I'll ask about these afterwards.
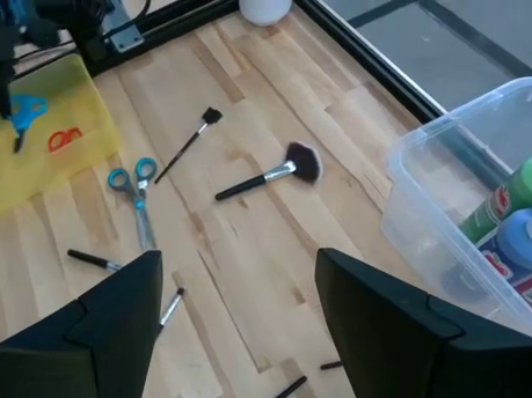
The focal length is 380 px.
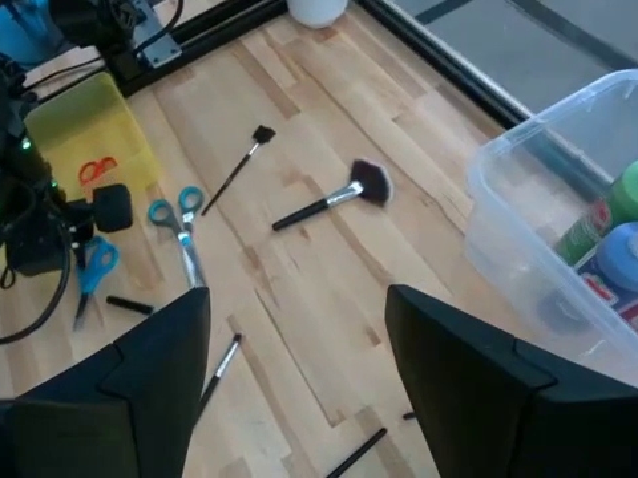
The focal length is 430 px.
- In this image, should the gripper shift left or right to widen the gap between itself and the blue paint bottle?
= left
